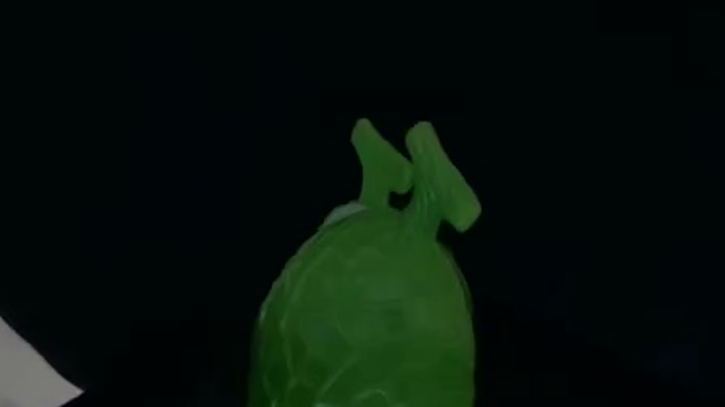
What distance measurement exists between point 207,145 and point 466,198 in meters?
0.049

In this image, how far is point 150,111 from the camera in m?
0.096

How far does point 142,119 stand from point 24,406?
0.108m

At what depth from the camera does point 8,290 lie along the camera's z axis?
11.5 cm

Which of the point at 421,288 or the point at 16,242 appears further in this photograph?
the point at 16,242

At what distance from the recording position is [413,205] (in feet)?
0.309

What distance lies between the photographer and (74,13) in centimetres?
9.0

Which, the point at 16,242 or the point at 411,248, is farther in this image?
the point at 16,242

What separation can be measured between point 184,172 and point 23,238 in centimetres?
4.4

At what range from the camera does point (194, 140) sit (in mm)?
97

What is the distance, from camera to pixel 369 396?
83 mm

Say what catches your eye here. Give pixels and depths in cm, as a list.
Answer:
- forked stem (430, 189): 9.4 cm

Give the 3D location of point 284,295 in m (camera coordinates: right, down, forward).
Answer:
(-0.014, 0.016, 0.090)

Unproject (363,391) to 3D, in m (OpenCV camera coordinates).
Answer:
(0.000, 0.030, 0.083)

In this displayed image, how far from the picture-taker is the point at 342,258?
0.287ft

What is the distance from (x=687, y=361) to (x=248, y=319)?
0.087m

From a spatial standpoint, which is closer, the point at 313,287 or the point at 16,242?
the point at 313,287

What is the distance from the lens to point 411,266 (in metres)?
0.087
